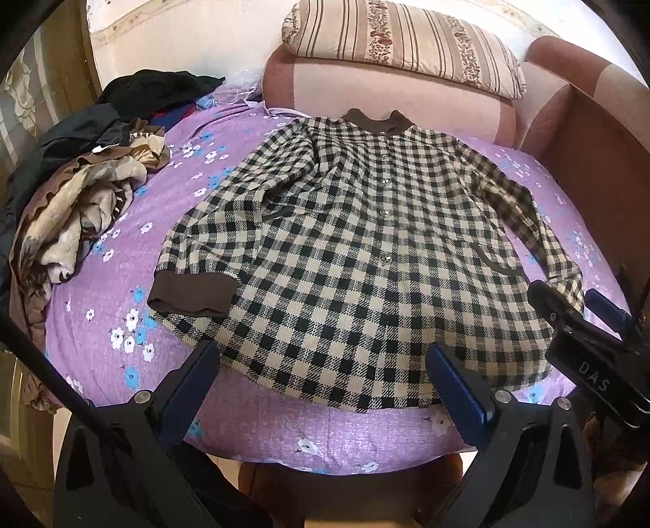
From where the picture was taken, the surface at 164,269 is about 23.4 cm away.
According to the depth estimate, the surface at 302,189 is 35.4 cm from the camera.
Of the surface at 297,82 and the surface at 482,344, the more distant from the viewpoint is the surface at 297,82.
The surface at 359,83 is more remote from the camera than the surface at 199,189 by 14.8 cm.
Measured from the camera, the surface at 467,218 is 34.7 cm away.
